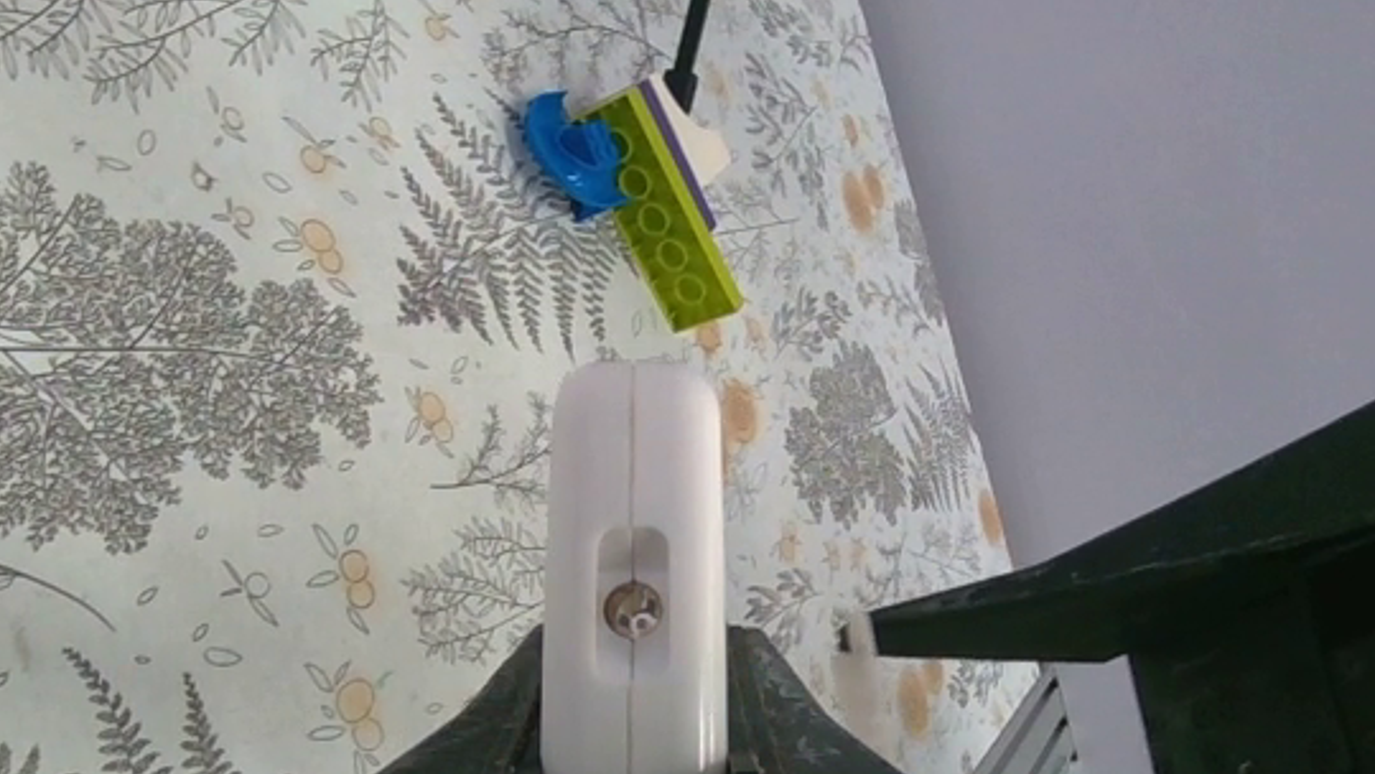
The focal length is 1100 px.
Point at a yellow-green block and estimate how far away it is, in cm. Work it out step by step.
Pixel: (678, 258)
Opposite edges: (604, 104), (711, 318)
Apparent size = √((711 − 604)² + (318 − 104)²) = 239 px
Actual size ≈ 9.4 cm
Distance from the camera = focal length × actual size ÷ apparent size = 1100 × 9.4 ÷ 239 = 43.3 cm
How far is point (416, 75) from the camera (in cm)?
36.2
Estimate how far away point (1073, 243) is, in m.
0.743
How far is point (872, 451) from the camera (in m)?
0.612
